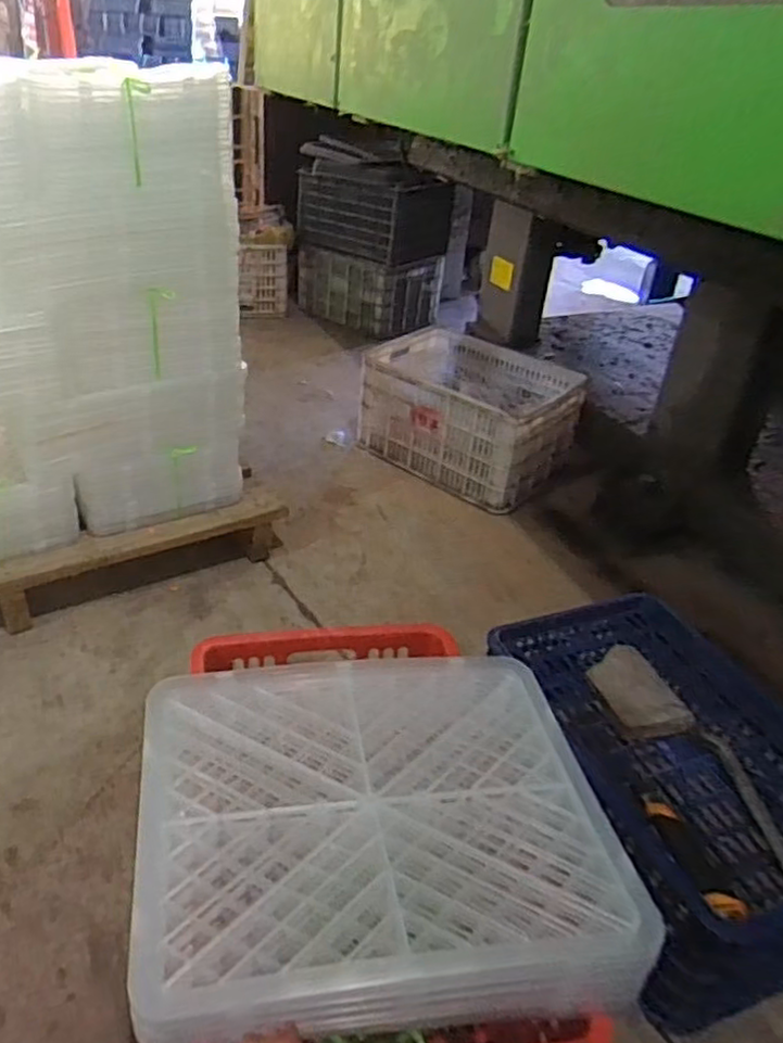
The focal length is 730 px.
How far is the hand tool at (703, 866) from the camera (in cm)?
85.5
